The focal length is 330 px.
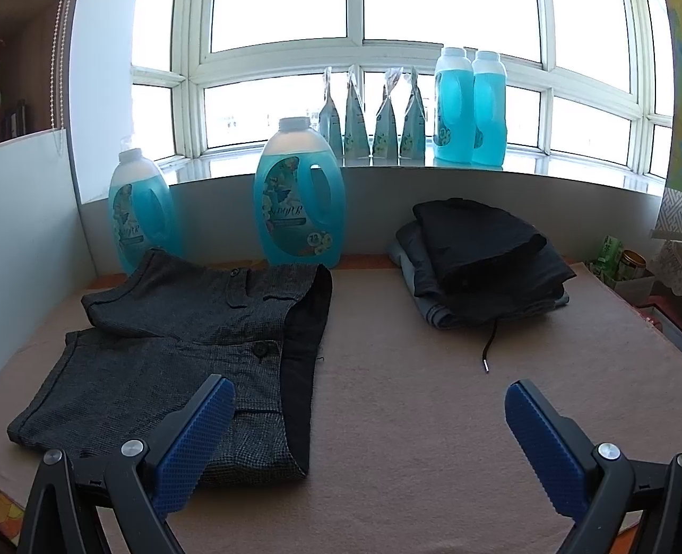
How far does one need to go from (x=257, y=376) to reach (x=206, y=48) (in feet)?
4.583

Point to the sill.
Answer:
(528, 164)

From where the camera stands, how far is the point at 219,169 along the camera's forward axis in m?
0.751

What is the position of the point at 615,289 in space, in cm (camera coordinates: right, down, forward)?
(60.2, 2.1, 53.4)

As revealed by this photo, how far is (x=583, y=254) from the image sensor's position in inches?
25.88

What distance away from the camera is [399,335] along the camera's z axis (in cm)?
41.6

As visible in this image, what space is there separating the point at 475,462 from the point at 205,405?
9.82 inches

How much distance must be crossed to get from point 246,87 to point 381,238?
1.041 m

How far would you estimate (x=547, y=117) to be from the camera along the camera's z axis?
1183mm

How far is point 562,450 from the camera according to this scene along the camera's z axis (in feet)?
0.197

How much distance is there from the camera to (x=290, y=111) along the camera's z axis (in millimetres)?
1254

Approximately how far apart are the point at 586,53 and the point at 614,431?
1.768 meters

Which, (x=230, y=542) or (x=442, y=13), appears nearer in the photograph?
(x=230, y=542)

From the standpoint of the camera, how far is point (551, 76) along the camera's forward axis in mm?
1073

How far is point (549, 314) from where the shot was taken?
432 millimetres

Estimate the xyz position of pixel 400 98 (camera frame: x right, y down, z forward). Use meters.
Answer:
(0.133, -0.423, 0.682)

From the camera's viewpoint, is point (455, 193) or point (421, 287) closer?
point (421, 287)

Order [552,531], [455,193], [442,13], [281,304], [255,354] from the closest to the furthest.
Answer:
[552,531], [255,354], [281,304], [455,193], [442,13]
